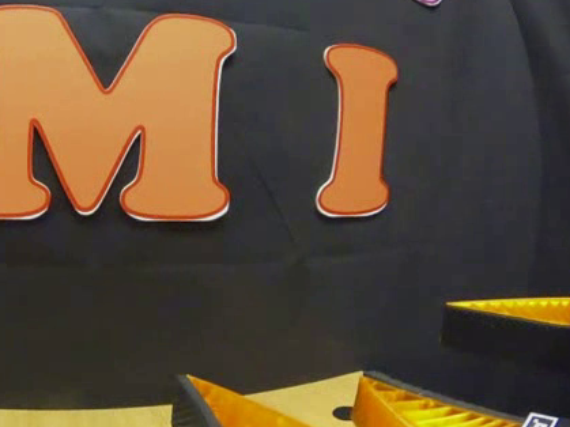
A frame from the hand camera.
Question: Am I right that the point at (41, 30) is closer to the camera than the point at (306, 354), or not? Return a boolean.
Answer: true

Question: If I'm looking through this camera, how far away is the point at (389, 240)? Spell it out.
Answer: eighty-four centimetres

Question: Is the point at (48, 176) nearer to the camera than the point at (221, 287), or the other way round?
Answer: the point at (48, 176)

